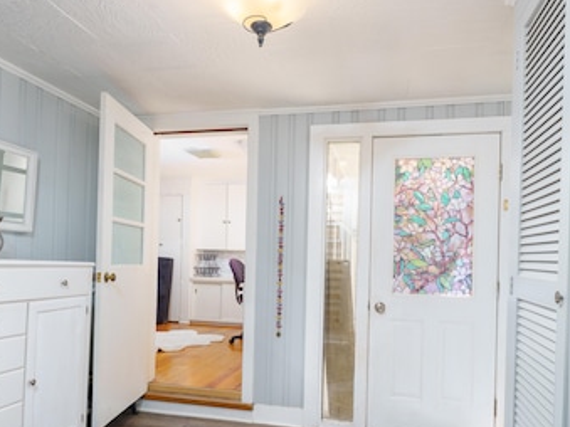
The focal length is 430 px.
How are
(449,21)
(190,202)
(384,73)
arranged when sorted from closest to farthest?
(449,21) < (384,73) < (190,202)

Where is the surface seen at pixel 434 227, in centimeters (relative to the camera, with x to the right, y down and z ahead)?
(99, 11, 285)

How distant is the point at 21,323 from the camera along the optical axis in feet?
6.44

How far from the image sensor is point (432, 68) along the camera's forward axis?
8.15 feet

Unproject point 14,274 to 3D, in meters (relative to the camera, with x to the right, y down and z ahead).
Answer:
(-1.24, 0.29, 1.94)

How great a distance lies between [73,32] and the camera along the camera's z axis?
87.0 inches

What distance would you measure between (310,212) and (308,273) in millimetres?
424

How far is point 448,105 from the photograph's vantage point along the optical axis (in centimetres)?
293

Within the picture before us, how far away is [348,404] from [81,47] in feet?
8.93

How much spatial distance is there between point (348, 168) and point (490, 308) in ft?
4.32

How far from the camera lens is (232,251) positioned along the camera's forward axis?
21.9 ft

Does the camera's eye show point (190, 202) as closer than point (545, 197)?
No

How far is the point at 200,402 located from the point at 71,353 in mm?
1109

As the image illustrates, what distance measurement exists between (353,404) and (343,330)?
505mm

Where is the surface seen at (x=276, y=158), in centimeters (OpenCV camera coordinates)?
(-6, -37, 314)

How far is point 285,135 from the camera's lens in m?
3.15

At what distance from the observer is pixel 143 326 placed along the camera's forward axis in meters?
3.02

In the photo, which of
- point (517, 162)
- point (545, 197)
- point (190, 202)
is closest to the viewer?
point (545, 197)

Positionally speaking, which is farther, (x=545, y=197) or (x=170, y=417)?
(x=170, y=417)

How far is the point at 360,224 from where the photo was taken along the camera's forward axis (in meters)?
2.94

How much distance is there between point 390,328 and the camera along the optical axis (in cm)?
283

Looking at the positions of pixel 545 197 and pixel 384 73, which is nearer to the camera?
pixel 545 197

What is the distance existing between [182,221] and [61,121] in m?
3.75
